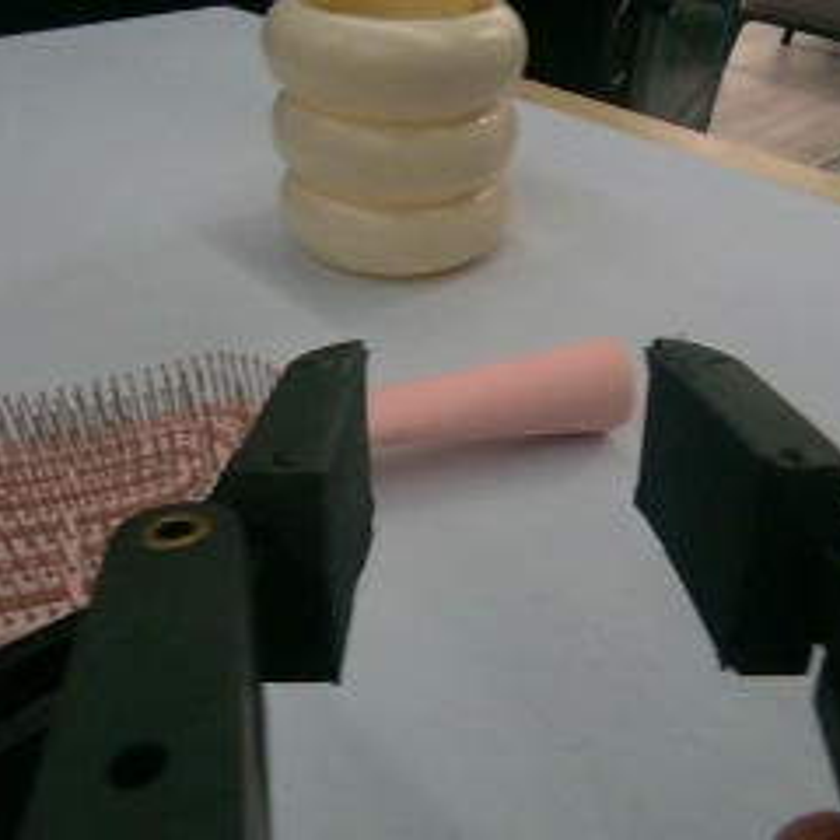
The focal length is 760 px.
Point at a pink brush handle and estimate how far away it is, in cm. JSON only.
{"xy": [561, 393], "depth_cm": 23.3}
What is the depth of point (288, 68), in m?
0.279
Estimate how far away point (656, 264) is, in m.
0.345
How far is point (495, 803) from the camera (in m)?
0.157
